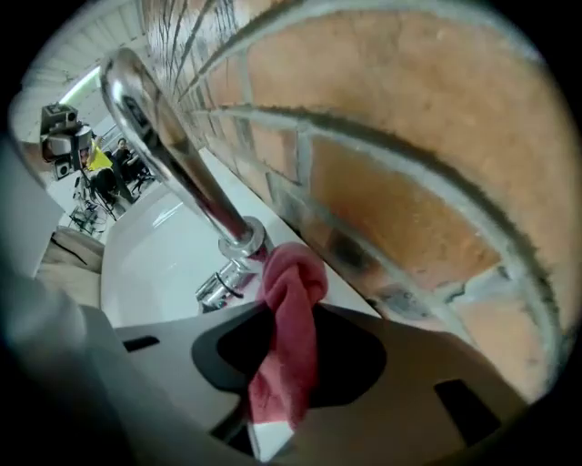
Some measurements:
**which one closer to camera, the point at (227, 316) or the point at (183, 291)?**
point at (227, 316)

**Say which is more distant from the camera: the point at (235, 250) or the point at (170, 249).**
point at (170, 249)

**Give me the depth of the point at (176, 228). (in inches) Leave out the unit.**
11.6

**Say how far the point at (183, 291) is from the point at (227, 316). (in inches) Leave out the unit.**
10.0

